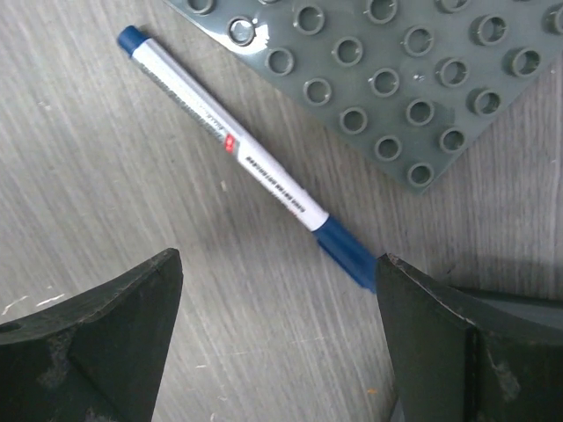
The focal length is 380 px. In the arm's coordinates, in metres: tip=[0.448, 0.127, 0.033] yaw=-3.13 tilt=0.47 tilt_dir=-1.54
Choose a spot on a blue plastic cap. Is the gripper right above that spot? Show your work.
Blue plastic cap: at (342, 246)
Where the gripper would land: (278, 239)
Gap right in the image ≈ 0.027 m
Gap up in the image ≈ 0.001 m
Image right, in the arm's axes = (cos(yaw), sin(yaw)) = (cos(-3.13), sin(-3.13)) = (-1.000, -0.012)
Image up, in the arm's axes = (-sin(yaw), cos(yaw)) = (0.012, -1.000)
Move = gap right × image right + gap up × image up = 0.027 × (-1.000, -0.012) + 0.001 × (0.012, -1.000) = (-0.027, -0.001) m
Target = tip + move = (0.448, 0.127) + (-0.027, -0.001) = (0.421, 0.126) m
Distance to move = √((-0.027)² + (-0.001)²) = 0.027 m
Lined up (within 0.02 m)? 0.027 ≥ 0.02, so no
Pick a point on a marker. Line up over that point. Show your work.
Marker: at (158, 65)
Where the gripper would land: (278, 239)
Gap right in the image ≈ -0.040 m
Gap up in the image ≈ 0.072 m
Image right, in the arm's axes = (cos(yaw), sin(yaw)) = (cos(-3.13), sin(-3.13)) = (-1.000, -0.012)
Image up, in the arm's axes = (-sin(yaw), cos(yaw)) = (0.012, -1.000)
Move = gap right × image right + gap up × image up = -0.040 × (-1.000, -0.012) + 0.072 × (0.012, -1.000) = (0.041, -0.072) m
Target = tip + move = (0.448, 0.127) + (0.041, -0.072) = (0.489, 0.055) m
Distance to move = √(0.041² + (-0.072)²) = 0.083 m
Lined up to begin with (within 0.02 m)? 0.083 ≥ 0.02, so no
